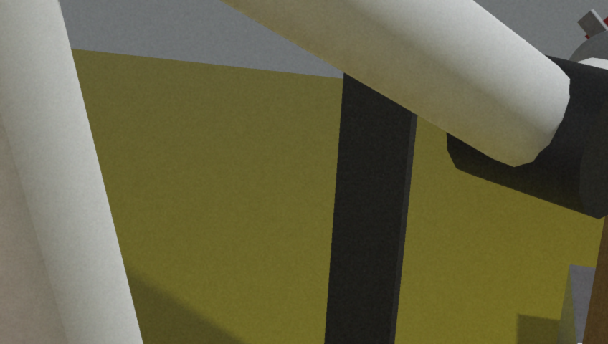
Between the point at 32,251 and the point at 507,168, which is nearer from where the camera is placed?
the point at 32,251

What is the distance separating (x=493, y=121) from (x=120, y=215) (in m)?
2.72

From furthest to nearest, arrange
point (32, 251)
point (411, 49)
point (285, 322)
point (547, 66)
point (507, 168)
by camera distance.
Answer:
point (285, 322) → point (507, 168) → point (547, 66) → point (411, 49) → point (32, 251)

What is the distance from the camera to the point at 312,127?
4.06 m

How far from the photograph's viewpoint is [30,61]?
28.9cm

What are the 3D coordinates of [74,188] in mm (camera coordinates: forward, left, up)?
(315, 76, -6)

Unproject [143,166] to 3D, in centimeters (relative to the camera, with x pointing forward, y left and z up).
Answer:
(349.9, 58.9, 2.0)

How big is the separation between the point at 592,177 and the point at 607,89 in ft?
0.14

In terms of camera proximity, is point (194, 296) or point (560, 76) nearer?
point (560, 76)

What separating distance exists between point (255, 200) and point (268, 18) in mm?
2903

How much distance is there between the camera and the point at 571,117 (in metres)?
0.46

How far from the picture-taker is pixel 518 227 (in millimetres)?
3157

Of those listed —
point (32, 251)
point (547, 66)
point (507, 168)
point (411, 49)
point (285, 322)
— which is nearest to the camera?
point (32, 251)

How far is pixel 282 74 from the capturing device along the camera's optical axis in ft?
15.99

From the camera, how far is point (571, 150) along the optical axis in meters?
0.46

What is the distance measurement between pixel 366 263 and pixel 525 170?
1320mm

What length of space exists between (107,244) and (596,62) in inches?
12.61

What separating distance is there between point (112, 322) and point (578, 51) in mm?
377

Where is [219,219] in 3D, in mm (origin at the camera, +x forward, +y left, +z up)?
(3080, 271, -153)

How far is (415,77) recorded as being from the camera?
1.306 ft

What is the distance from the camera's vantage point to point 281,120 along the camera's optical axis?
413.4 cm

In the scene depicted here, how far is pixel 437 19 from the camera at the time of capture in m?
0.39
